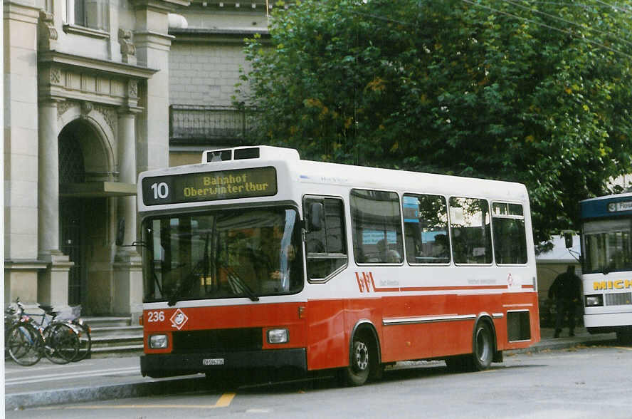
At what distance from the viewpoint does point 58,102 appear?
23.5m

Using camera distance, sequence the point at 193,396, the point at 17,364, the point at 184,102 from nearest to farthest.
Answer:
the point at 193,396, the point at 17,364, the point at 184,102

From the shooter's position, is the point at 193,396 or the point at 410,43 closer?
the point at 193,396

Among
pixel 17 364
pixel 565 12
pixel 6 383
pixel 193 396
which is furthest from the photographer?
pixel 565 12

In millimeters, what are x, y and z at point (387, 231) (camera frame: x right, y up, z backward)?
(930, -282, -14617)

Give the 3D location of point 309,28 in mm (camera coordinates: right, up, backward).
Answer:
(-148, 4425, -27562)

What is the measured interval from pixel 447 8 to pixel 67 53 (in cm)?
825

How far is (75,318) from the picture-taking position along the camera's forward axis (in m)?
21.0

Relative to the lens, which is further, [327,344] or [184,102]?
[184,102]

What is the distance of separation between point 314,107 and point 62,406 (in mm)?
15212

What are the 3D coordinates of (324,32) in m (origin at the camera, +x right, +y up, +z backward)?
(0.20, 4.31, -27.38)

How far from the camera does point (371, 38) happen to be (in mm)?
26156

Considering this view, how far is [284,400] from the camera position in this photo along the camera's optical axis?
12.3 metres

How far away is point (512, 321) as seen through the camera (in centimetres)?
1791

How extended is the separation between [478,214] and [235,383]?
14.9 ft

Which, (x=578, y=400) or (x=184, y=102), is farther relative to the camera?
(x=184, y=102)

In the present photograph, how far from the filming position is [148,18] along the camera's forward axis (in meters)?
26.1

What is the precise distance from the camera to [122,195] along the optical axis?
2497 centimetres

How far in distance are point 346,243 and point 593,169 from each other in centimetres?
1426

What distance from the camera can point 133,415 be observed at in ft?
36.0

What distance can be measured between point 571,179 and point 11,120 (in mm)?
12772

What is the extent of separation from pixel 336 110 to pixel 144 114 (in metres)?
4.60

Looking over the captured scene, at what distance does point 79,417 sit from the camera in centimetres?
1109
